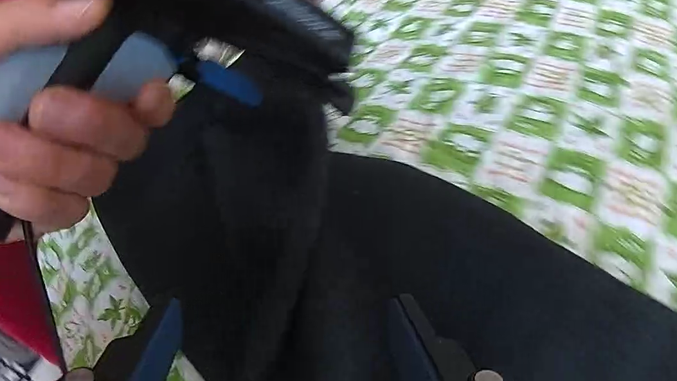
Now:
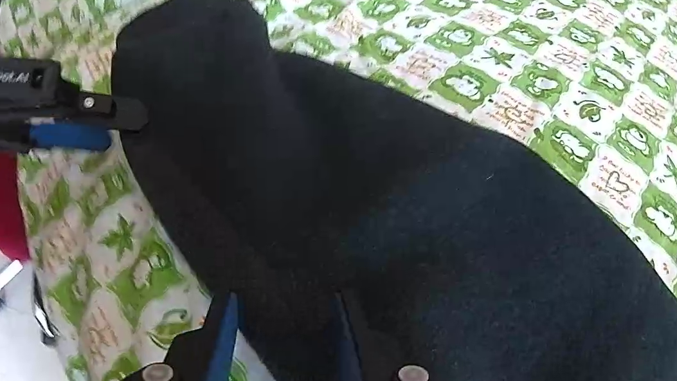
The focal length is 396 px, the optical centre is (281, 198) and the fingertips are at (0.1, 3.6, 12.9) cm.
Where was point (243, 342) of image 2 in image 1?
[183, 356]
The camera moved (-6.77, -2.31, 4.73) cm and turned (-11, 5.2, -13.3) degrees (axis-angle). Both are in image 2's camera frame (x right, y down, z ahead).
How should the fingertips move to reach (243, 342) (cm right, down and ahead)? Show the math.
In image 1: (183, 356)
Lens distortion: too large to triangulate
Depth ~ 16.3 cm
Right of the camera ~ -1.6 cm
Down from the camera ~ 6.2 cm
From the fingertips = (right, down, depth) - fingertips = (-1.6, 6.2, 16.3) - (0.1, 3.6, 12.9) = (-1.7, 2.6, 3.4) cm
Between the fingers? no
